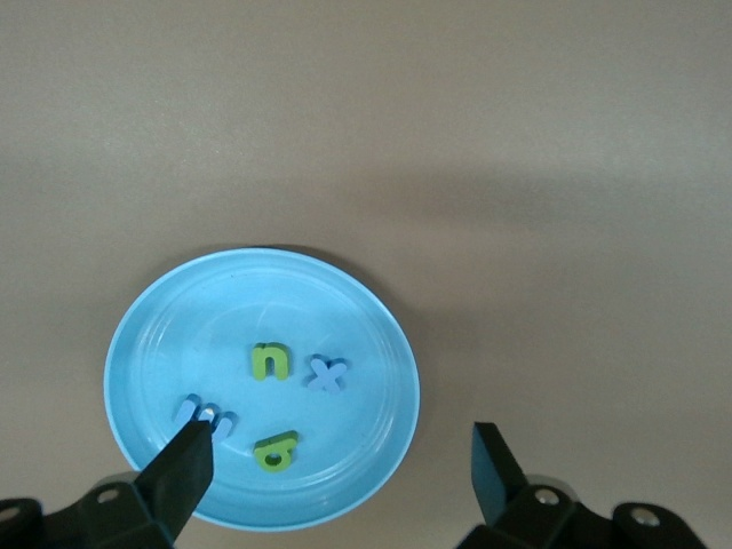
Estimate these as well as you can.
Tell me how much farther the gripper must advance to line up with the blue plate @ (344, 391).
5.6 in
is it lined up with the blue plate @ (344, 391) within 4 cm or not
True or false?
true
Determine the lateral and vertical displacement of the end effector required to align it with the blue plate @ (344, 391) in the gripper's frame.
0.3 in to the left / 1.1 in down
